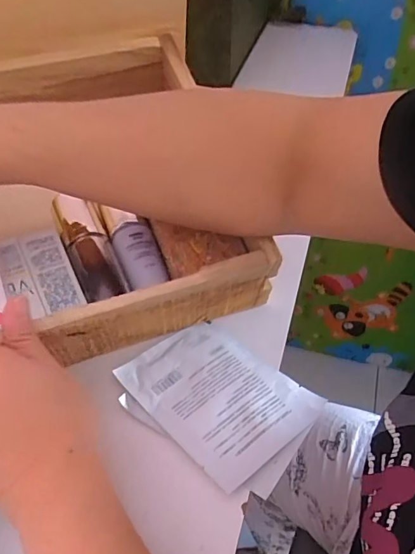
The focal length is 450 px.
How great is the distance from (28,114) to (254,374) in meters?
0.221

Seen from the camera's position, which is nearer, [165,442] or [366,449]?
[165,442]

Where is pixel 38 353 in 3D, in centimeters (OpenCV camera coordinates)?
(-10.4, 5.3, 27.6)

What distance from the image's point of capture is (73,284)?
35.2 centimetres

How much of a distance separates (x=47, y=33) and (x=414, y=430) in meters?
0.412

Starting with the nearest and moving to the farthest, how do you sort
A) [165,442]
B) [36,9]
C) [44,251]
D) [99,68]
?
[165,442], [44,251], [36,9], [99,68]

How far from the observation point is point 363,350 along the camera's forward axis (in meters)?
1.170

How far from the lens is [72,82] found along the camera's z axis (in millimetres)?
452

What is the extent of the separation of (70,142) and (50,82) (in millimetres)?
169

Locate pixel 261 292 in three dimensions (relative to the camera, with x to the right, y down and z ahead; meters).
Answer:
(0.045, 0.022, 0.372)

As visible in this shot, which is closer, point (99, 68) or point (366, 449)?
point (99, 68)

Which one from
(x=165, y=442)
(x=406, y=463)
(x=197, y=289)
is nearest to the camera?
(x=406, y=463)

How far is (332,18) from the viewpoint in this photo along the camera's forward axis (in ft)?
2.512

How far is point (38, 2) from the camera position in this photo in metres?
0.409

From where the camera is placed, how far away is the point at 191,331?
0.367m

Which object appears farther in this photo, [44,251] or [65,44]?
[65,44]

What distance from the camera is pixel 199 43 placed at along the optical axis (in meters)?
0.627

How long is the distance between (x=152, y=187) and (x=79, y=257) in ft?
0.316

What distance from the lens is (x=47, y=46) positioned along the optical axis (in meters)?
0.430

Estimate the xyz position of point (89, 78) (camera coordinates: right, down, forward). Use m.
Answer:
(-0.100, -0.154, 0.454)

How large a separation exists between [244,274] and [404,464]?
6.79 inches

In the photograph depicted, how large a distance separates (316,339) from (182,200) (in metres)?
0.927

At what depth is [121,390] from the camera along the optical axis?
32.0cm
